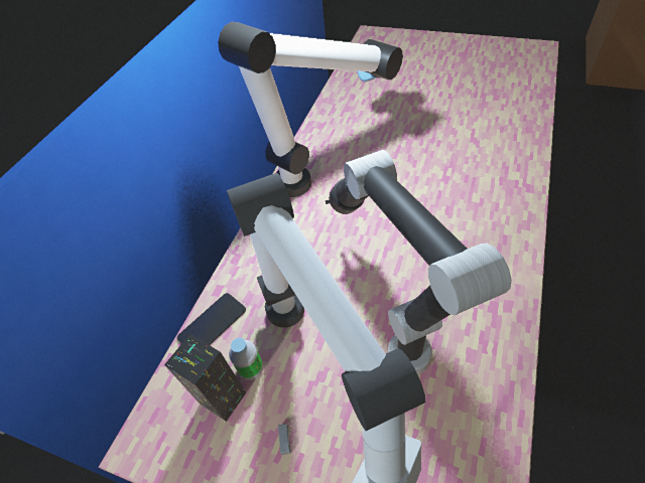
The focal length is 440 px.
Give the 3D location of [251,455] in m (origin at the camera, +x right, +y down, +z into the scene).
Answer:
(-0.135, 0.408, 0.846)

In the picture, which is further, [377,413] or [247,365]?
[247,365]

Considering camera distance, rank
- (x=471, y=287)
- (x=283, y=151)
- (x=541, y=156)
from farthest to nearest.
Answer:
(x=541, y=156)
(x=283, y=151)
(x=471, y=287)

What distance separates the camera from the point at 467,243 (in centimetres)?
111.2

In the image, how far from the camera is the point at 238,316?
3.379ft

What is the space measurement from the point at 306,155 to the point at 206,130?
0.988 feet

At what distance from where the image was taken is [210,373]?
30.02 inches

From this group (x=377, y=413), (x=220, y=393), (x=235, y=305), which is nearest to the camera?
(x=377, y=413)

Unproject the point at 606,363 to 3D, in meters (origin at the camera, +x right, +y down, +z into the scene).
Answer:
(1.005, 0.434, 1.573)

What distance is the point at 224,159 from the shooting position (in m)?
1.378

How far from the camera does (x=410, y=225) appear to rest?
632 mm

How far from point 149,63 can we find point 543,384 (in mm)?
1565

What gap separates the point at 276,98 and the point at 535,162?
76.1cm

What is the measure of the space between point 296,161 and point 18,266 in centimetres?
66.2

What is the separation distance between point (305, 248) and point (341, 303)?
0.085 meters

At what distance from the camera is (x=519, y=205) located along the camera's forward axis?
1.173 m

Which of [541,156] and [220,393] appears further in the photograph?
[541,156]

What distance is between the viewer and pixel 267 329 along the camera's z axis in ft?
3.315

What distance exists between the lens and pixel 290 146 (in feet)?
3.771

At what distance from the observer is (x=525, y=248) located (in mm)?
1087

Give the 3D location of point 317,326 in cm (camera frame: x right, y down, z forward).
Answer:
(-0.5, 10.2, 53.4)

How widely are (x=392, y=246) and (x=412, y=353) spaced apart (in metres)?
0.330
